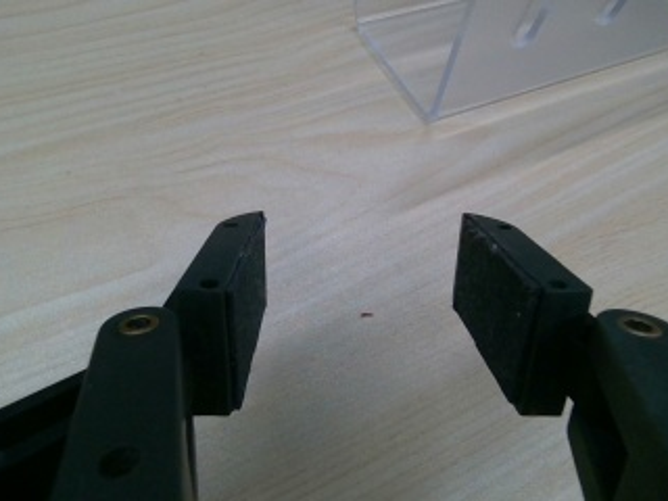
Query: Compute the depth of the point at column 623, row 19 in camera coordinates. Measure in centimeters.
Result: Depth: 18.3 cm.
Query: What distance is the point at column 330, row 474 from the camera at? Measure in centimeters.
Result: 11.8 cm from the camera.
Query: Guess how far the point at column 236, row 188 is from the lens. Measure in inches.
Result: Around 6.4 in.
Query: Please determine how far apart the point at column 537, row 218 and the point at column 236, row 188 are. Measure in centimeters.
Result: I'd say 10.8 cm.
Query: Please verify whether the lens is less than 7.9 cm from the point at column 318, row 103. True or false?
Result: false
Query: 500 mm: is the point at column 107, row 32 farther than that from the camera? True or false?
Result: false
